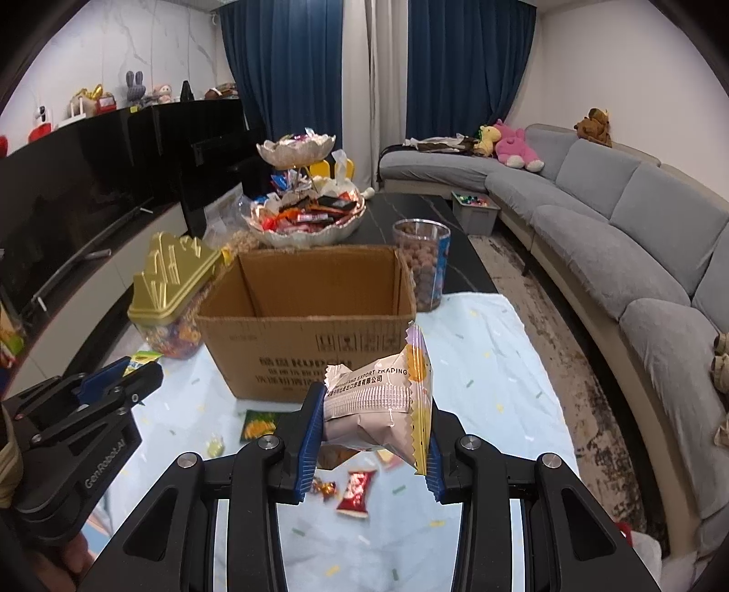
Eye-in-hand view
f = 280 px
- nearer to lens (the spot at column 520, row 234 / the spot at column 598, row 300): The spot at column 598, row 300.
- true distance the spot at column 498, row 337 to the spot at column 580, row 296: 71.3cm.
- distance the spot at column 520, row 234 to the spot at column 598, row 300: 75.7cm.
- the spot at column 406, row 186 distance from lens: 180.6cm.
